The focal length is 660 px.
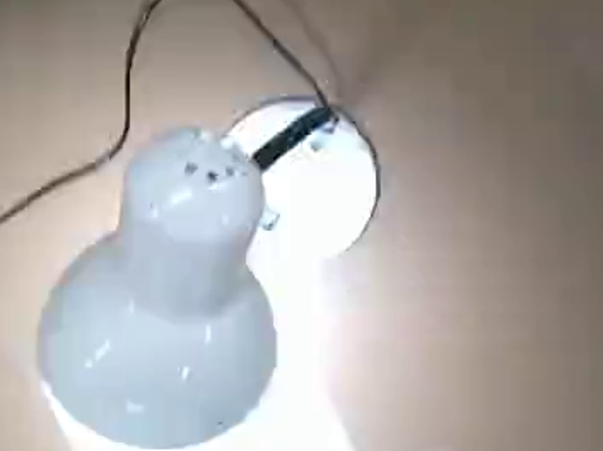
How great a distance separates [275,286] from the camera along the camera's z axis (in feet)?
1.84

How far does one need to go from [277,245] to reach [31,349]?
229 mm

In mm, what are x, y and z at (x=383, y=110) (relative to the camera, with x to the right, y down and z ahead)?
(70, -98, 574)

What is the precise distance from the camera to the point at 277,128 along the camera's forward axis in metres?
0.57

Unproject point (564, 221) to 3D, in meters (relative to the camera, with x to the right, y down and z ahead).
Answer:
(0.226, -0.003, 0.571)

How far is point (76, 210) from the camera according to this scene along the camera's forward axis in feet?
1.85

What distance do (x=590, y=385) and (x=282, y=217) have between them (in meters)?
0.30

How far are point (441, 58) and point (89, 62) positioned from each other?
0.991 feet

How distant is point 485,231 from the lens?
1.868 ft

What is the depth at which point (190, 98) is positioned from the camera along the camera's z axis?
57.2cm

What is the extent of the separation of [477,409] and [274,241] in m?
0.23

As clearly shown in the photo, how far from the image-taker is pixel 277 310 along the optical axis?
1.838 feet

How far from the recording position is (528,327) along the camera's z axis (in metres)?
0.56

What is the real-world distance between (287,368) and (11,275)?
0.25 m

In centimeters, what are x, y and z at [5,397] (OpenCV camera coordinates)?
(-25.3, 14.7, 55.1)

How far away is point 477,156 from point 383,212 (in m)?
0.09

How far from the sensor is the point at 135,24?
1.888ft

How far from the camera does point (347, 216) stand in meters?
0.56
